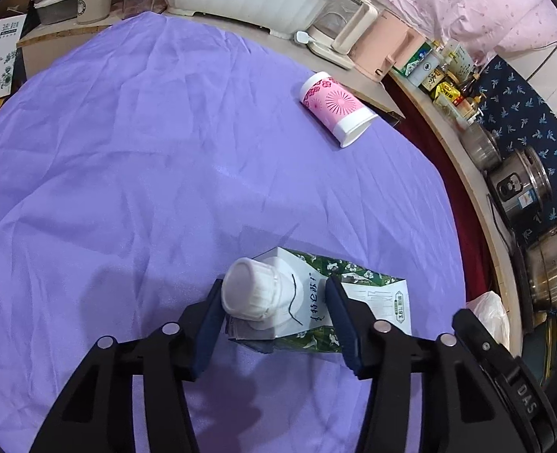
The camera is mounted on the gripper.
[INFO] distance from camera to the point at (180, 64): 204 millimeters
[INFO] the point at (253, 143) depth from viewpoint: 200 millimeters
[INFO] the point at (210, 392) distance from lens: 105 millimeters
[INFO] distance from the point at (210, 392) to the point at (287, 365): 51 millimeters
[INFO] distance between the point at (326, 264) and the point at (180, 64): 258 millimeters
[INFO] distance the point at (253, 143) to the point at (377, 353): 187 millimeters
